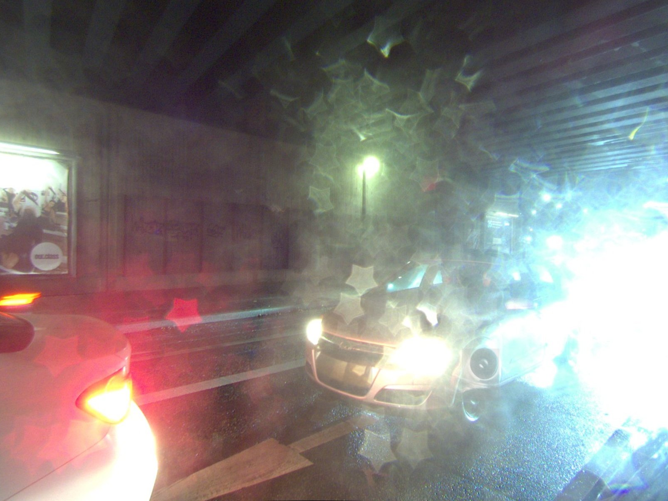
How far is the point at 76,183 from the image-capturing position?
9.39 meters

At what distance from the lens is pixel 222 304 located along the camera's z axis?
30.0 feet

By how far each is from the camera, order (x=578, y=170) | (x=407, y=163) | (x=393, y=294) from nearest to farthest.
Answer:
(x=393, y=294)
(x=407, y=163)
(x=578, y=170)

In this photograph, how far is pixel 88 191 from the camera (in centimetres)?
968

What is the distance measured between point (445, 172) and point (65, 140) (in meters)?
17.8

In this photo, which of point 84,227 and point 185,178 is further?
point 185,178

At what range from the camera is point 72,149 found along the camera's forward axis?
9402 mm

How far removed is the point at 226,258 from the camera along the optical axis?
12382 mm

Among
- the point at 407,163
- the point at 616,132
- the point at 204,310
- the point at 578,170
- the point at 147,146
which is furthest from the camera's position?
the point at 578,170

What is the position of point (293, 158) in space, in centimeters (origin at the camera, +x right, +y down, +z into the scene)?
(-140, -302, 1410)

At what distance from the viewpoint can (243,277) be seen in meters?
12.8

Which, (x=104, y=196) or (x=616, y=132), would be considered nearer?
(x=104, y=196)

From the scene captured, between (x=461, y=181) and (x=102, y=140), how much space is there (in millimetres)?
17666

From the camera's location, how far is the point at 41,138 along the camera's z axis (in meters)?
8.98

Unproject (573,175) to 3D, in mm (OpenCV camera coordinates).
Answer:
(12977, -3884, 23099)

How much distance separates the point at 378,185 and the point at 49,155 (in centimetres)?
1177

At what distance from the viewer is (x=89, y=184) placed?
9.68 m

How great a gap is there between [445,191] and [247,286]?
1264 cm

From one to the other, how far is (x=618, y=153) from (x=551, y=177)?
19.5 ft

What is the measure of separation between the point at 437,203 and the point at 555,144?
19.0 feet

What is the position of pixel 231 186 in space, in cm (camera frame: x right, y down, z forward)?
(-310, -188, 1245)

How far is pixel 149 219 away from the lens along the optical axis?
10.7 m

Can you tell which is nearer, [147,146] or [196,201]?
[147,146]
